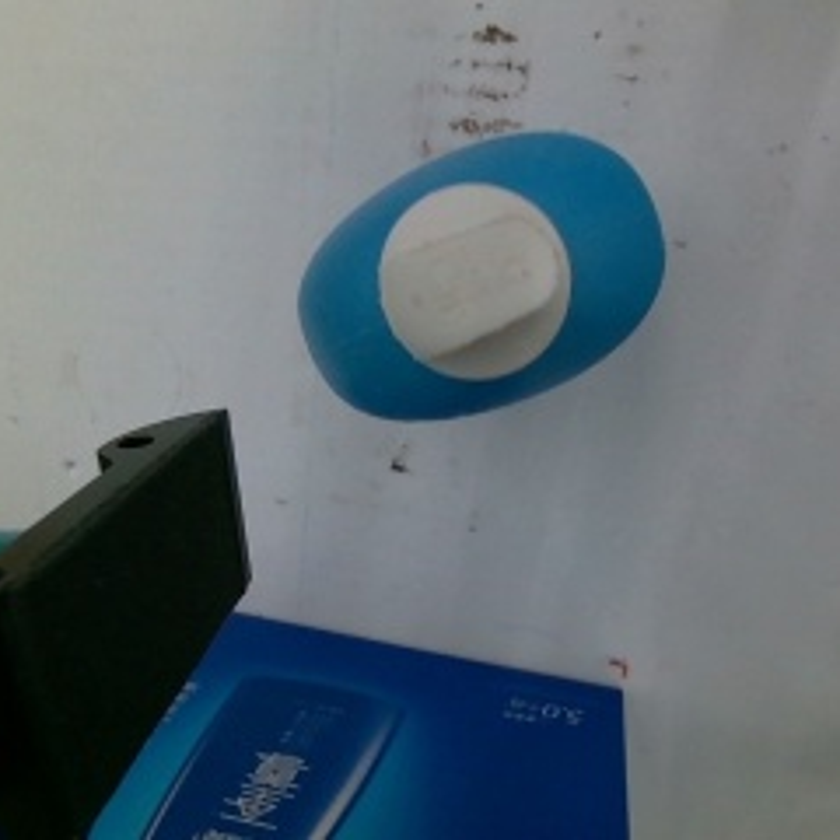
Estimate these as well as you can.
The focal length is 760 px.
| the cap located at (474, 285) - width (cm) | 3.2 |
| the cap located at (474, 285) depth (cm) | 11.9 |
